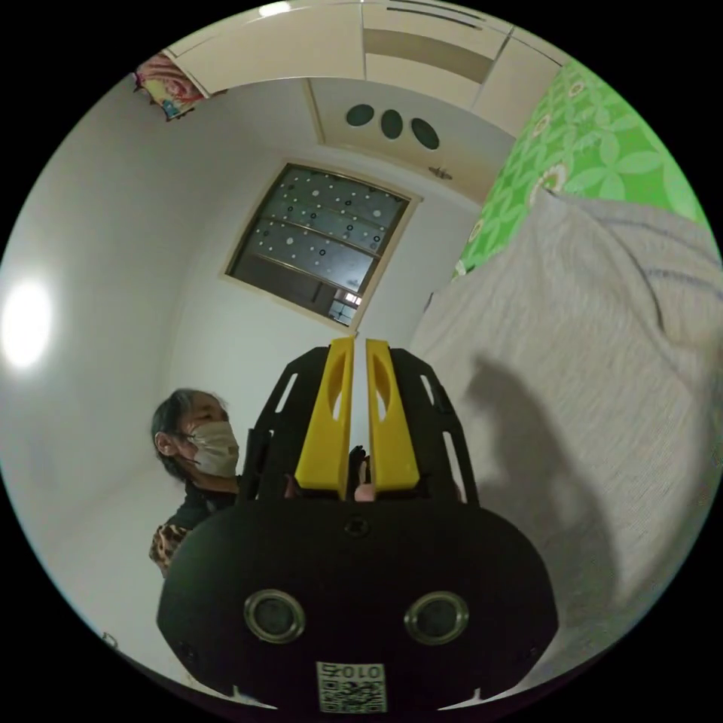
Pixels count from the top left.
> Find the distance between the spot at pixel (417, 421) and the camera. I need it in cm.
7.7
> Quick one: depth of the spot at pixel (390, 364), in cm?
10.2
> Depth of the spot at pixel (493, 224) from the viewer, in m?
0.276
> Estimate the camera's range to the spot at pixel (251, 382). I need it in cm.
181.5
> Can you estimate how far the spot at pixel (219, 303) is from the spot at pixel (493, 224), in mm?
2188
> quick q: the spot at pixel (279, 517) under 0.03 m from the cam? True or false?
false
